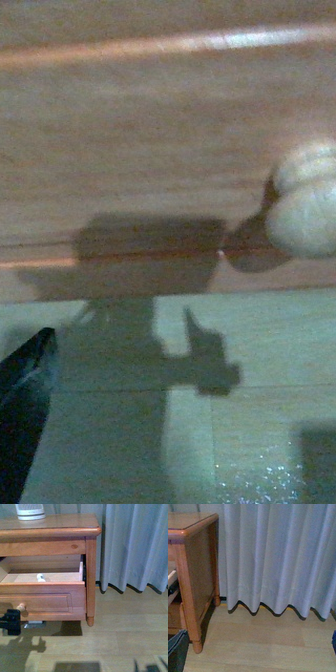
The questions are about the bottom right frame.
Compute the norm of the vector from the surface at (286, 528) to the surface at (257, 542). Round it. Say it as you would aloud. -> Fourteen centimetres
how far away is the surface at (318, 539) from the camera in this shot
Round it. Say it as you would aloud. -> Seventy-five centimetres
Distance from the surface at (194, 671) to the surface at (243, 648)? Round it. Say it as you would aloud. -> Twenty-two centimetres
More than 100 centimetres between the camera and the surface at (194, 671)? -> No
